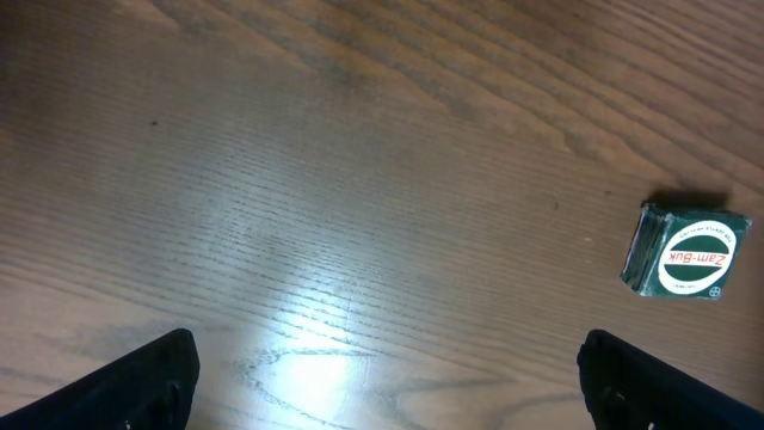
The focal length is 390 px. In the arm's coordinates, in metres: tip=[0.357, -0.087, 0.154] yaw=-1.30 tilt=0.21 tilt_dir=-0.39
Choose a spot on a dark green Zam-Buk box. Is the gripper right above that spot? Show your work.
Dark green Zam-Buk box: pixel (688, 239)
Going straight down, the gripper lands at: (350, 195)
Offset right in the image ≈ 0.223 m
Offset up in the image ≈ -0.028 m
Image right, in the arm's axes = (cos(yaw), sin(yaw)) = (cos(-1.30), sin(-1.30)) = (0.267, -0.964)
Image up, in the arm's axes = (-sin(yaw), cos(yaw)) = (0.964, 0.267)
Move = offset right · image right + offset up · image up = 0.223 · (0.267, -0.964) + (-0.028) · (0.964, 0.267) = (0.033, -0.222) m
Target = tip + move = (0.357, -0.087) + (0.033, -0.222) = (0.390, -0.309) m
Distance to move = √(0.033² + (-0.222)²) = 0.224 m
Lined up (within 0.02 m)? 0.224 ≥ 0.02, so no
